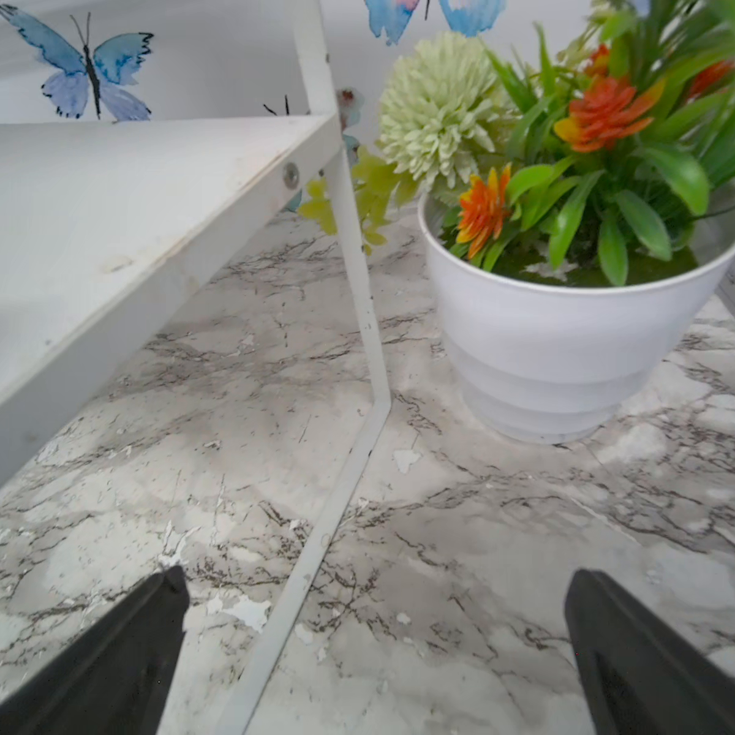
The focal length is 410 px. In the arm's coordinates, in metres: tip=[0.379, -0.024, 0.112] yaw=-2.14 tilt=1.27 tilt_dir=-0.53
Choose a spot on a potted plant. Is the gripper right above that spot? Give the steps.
Potted plant: at (569, 318)
Spot straight below the gripper: (402, 696)
Error right in the picture ≈ 0.073 m
Error up in the picture ≈ 0.085 m
Picture right, in the arm's axes = (cos(yaw), sin(yaw)) = (cos(-2.14), sin(-2.14)) = (-0.539, -0.842)
Picture up, in the arm's axes = (-sin(yaw), cos(yaw)) = (0.842, -0.539)
Move = error right · picture right + error up · picture up = 0.073 · (-0.539, -0.842) + 0.085 · (0.842, -0.539) = (0.032, -0.107) m
Target = tip + move = (0.379, -0.024) + (0.032, -0.107) = (0.411, -0.131) m
Distance to move = √(0.032² + (-0.107)²) = 0.112 m
Lined up (within 0.02 m)? 0.112 ≥ 0.02, so no
